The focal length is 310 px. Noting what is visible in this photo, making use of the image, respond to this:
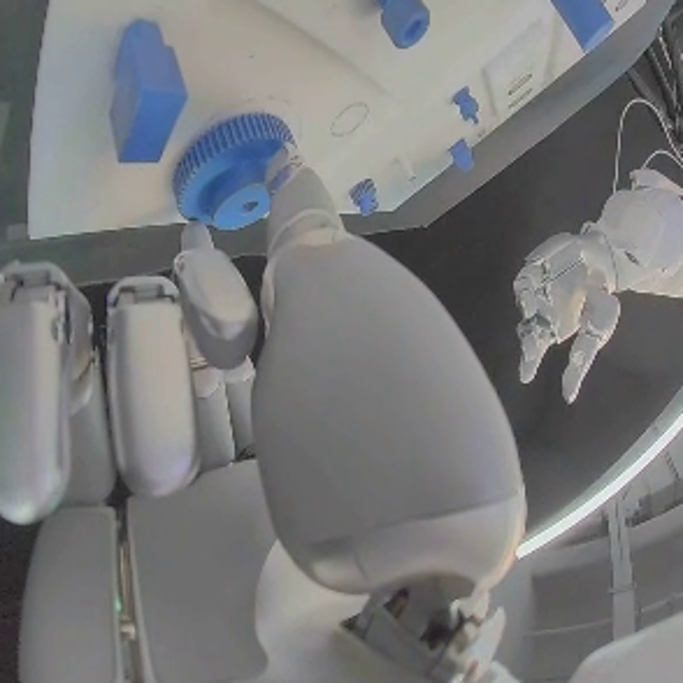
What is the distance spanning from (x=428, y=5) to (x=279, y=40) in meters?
0.056

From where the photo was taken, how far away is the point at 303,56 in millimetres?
94

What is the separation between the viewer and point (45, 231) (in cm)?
9.3

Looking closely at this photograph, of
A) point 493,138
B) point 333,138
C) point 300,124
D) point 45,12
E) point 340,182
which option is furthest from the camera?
point 493,138

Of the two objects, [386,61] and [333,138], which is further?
[333,138]

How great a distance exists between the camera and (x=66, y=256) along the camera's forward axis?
0.392 feet

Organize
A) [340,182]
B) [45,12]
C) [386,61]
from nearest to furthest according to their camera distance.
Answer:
[45,12]
[386,61]
[340,182]

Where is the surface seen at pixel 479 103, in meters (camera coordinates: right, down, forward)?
(0.123, -0.152, 0.219)

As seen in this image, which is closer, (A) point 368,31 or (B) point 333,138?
(A) point 368,31

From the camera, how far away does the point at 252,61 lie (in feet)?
0.275

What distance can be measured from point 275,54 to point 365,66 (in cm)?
3.6

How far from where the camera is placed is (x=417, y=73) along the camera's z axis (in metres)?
0.122

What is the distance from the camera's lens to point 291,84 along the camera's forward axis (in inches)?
4.14

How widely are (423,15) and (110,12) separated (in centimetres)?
8.3

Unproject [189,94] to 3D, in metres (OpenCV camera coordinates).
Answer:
(-0.050, -0.065, 0.081)

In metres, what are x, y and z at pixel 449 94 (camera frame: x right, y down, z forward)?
(0.081, -0.132, 0.183)

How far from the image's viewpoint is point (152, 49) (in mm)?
49

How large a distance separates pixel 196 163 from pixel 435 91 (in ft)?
0.507

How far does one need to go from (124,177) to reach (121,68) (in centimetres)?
5.9

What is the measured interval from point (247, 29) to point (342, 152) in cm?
12.0

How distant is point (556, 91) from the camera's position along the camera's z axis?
0.991 feet

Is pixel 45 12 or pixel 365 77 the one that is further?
pixel 365 77

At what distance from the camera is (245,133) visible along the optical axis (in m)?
0.106
